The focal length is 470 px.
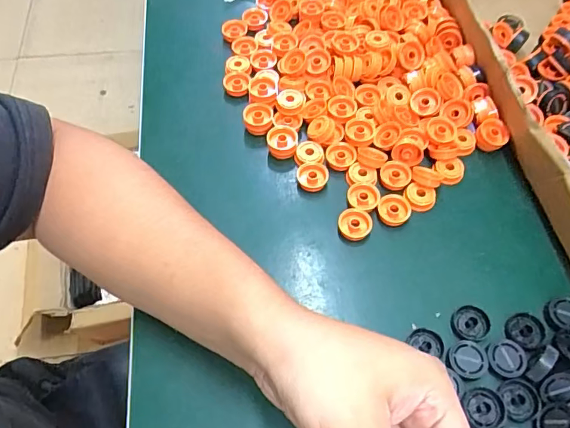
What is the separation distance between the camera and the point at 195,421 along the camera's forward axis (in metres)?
0.306

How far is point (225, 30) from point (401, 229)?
26.8cm

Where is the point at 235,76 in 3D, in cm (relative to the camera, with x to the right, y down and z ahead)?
(-4.6, -12.9, 44.3)

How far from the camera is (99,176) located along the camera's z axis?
1.019 feet

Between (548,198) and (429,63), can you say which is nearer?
(548,198)

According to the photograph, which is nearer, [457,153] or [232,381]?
[232,381]

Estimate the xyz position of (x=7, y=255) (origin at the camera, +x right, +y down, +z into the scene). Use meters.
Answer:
(-0.723, 0.108, 1.230)

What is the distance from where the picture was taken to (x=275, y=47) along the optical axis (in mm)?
458

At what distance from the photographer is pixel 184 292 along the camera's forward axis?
0.268 metres

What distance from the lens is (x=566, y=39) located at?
1.424ft

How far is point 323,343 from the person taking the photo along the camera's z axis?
0.236 meters

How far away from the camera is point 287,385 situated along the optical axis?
0.230m

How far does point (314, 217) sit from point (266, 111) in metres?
0.107

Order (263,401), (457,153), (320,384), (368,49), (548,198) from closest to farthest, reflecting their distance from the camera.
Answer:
(320,384) → (263,401) → (548,198) → (457,153) → (368,49)

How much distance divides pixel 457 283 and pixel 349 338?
147 mm

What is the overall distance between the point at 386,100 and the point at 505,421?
0.883 ft

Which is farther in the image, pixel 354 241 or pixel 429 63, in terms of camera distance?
pixel 429 63

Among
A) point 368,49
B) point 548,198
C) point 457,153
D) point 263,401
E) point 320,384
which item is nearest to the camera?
point 320,384

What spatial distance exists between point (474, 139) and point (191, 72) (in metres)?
0.268

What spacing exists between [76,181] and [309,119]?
0.202 m

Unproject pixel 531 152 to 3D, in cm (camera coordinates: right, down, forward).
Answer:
(19.1, -4.8, 36.6)

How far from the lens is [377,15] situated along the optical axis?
1.517 ft

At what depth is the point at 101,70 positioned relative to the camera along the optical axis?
5.097 ft
